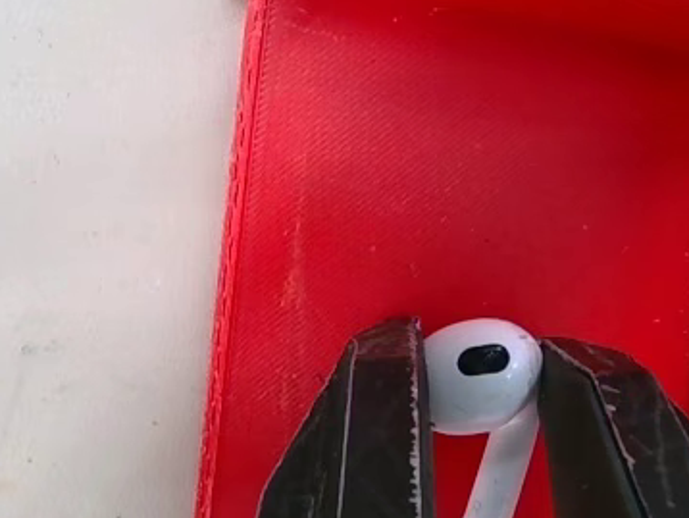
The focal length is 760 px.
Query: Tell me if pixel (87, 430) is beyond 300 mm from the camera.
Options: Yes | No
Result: No
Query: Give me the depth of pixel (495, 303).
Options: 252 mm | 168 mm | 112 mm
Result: 112 mm
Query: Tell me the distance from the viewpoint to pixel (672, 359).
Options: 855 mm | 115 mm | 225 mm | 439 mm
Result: 115 mm
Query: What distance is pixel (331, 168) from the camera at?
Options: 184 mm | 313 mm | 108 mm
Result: 108 mm
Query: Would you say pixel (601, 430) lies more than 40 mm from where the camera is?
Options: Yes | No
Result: Yes
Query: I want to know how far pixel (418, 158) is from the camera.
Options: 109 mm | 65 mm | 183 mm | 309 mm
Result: 109 mm
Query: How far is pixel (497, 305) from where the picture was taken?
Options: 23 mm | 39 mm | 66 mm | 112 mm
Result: 112 mm
